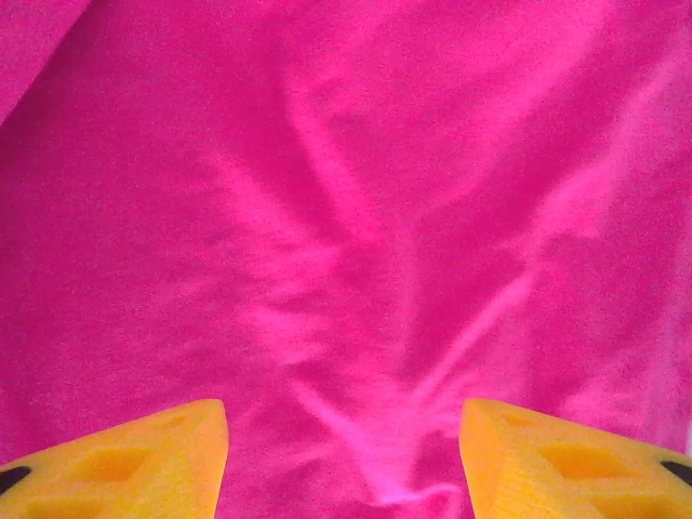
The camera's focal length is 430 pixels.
Prompt: Which is nearer in depth, the spot at pixel (311,324) or the spot at pixel (150,154)?
Response: The spot at pixel (150,154)

Prompt: whether the spot at pixel (211,478) is farther from the viewer than the spot at pixel (161,303)
Response: No

Prompt: From where this photo was taken, how far away is the spot at pixel (614,102) (inches)?
Response: 8.3 inches

Prompt: Tell me: the spot at pixel (399,51) or the spot at pixel (568,368), which is nearer the camera?
Response: The spot at pixel (399,51)

Prompt: In the actual world, the spot at pixel (399,51) is how far from the spot at pixel (211,478) (inches)?
Response: 5.9 inches

Prompt: need distance the spot at pixel (311,324) to the spot at pixel (568,368)
Answer in inches.
Response: 6.4 inches

